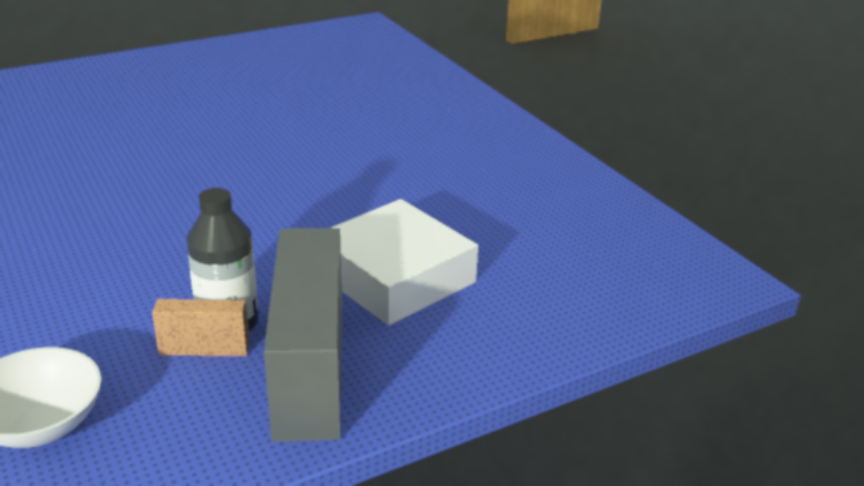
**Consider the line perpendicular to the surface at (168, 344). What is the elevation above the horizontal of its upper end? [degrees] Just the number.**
0

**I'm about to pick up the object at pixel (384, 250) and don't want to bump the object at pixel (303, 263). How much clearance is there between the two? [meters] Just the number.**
0.019

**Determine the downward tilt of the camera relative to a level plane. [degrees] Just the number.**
32

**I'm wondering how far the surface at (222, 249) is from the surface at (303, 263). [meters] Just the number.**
0.080

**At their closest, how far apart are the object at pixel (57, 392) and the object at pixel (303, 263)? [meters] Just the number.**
0.146

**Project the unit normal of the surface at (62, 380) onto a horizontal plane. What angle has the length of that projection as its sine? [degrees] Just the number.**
48

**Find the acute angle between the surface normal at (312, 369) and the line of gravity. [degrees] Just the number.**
90

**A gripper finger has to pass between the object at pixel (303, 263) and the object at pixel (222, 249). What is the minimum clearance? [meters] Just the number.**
0.026

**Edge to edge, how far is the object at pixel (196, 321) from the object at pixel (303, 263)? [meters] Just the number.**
0.032

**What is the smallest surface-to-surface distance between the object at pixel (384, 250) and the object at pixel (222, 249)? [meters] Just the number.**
0.088

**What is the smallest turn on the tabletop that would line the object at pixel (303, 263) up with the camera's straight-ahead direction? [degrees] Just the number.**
5

